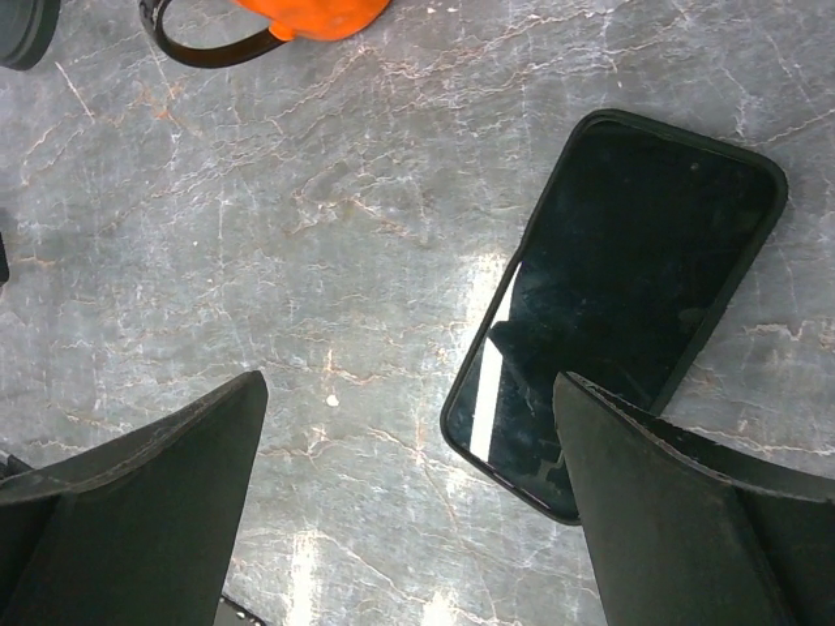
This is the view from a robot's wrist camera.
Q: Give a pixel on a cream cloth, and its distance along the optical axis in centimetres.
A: This photo doesn't show any cream cloth.
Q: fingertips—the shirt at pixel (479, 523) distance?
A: I don't see the shirt anywhere in the frame.
